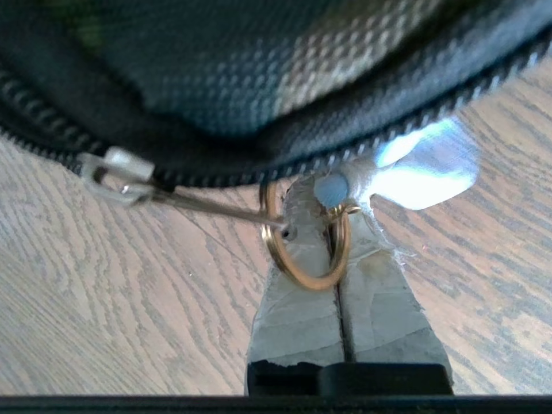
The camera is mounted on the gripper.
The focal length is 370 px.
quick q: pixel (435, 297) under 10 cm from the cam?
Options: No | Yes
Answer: No
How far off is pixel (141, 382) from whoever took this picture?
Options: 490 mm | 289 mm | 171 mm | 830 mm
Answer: 289 mm
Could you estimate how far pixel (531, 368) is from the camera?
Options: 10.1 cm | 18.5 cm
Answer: 18.5 cm
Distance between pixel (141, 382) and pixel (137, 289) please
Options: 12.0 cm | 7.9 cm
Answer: 7.9 cm
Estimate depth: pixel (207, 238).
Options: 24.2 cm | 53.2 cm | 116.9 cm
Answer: 24.2 cm
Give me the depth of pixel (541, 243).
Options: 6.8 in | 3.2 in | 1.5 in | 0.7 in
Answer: 6.8 in
